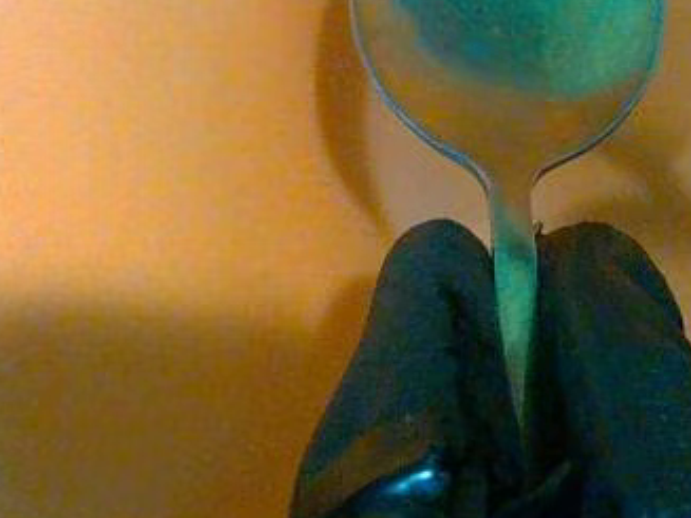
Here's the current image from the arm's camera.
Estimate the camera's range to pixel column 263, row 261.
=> About 115 millimeters
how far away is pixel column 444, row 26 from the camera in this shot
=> About 115 millimeters
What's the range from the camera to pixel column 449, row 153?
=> About 114 millimeters
